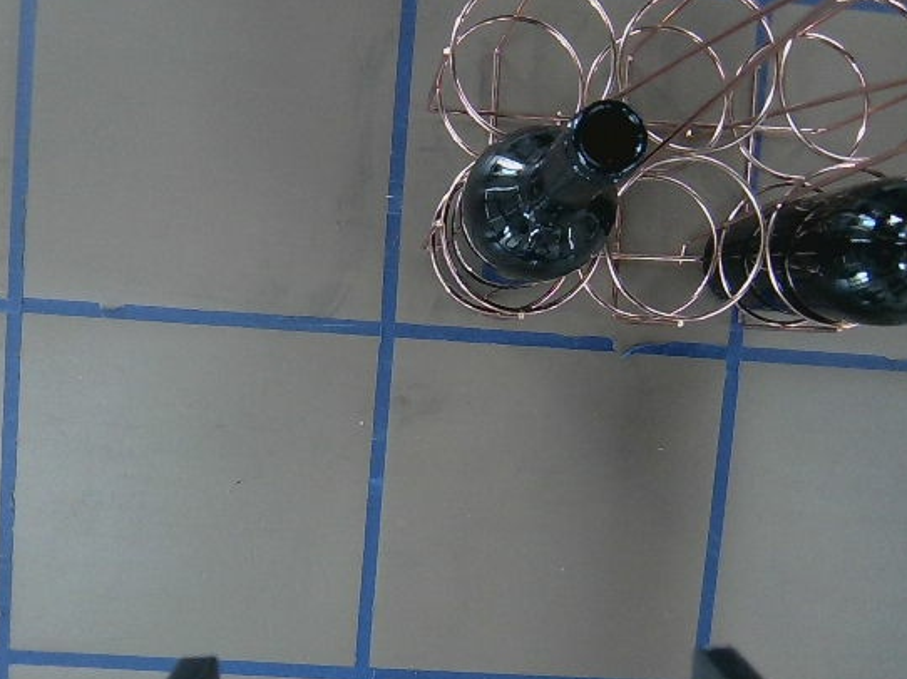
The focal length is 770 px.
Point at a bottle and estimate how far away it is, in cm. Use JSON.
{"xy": [541, 189], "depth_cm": 32.1}
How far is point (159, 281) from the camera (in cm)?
50.9
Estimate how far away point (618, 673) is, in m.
0.55
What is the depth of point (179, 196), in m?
0.51
